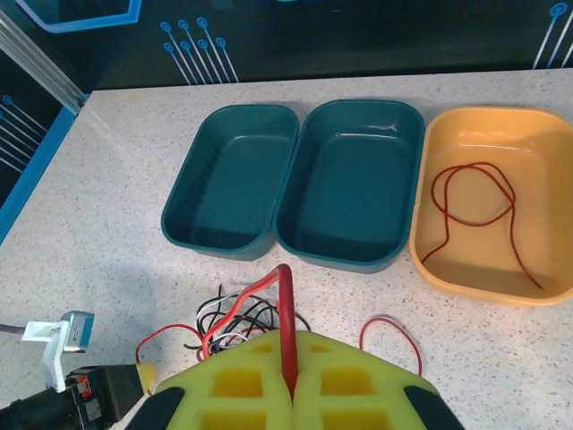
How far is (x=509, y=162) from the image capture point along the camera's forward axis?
0.462m

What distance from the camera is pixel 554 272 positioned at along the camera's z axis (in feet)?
1.239

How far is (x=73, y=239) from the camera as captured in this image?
0.601 m

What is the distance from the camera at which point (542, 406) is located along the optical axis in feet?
1.122

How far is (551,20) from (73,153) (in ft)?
2.757

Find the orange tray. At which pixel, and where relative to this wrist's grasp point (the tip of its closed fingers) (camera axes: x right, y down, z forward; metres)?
[537, 134], offset (0.313, -0.140, 0.343)

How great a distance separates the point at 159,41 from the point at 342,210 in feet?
1.531

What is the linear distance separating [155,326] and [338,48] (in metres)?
0.515

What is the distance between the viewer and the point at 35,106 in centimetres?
75.6

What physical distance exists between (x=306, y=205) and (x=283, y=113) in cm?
14.8

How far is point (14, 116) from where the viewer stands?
2.354 ft

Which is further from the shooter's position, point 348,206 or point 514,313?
point 348,206

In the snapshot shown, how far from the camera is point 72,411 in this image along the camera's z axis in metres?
0.335

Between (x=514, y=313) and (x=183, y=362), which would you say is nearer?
(x=514, y=313)

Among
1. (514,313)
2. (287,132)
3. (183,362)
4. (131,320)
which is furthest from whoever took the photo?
(287,132)

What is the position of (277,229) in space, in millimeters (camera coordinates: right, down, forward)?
(-12, 14, 435)

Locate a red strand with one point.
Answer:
[285,305]

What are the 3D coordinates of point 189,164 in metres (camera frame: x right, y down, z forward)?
(-0.149, -0.082, 0.530)

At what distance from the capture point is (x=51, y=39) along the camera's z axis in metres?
0.692
